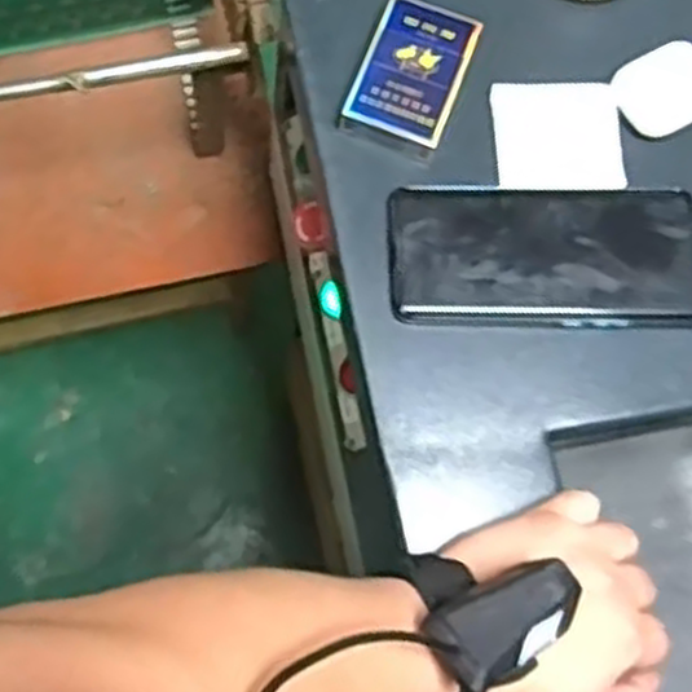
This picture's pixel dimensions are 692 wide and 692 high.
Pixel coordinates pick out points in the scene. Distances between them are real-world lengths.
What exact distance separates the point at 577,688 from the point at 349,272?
22.6cm

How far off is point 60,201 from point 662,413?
1.830 feet

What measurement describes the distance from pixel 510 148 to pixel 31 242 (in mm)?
470

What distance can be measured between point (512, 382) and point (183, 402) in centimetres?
89.8

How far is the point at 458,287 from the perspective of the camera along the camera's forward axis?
21.70 inches

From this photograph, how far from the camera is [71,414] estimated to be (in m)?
1.35

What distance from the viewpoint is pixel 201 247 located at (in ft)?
2.90

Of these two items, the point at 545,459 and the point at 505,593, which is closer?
the point at 505,593

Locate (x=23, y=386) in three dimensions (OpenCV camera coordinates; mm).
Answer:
(-453, 56, 1388)

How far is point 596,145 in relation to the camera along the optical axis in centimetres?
58.5

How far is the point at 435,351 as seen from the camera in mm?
561

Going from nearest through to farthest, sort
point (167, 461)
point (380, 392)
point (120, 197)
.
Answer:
point (380, 392) → point (120, 197) → point (167, 461)

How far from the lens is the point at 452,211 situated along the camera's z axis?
1.829 ft

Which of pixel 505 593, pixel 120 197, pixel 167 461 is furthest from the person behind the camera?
pixel 167 461

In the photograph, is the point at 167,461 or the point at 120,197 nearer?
the point at 120,197

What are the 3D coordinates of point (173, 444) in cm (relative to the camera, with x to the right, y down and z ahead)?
(-23.5, 13.0, 136.9)

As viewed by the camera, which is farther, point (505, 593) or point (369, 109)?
point (369, 109)

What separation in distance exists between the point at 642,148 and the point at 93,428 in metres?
0.94

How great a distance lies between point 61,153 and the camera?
90.8 cm

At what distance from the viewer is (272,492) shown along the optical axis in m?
1.38

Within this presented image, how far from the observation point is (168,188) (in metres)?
0.90

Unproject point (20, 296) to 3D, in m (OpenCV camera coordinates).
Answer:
(-0.292, -0.043, 0.873)

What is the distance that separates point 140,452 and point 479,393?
0.88 metres
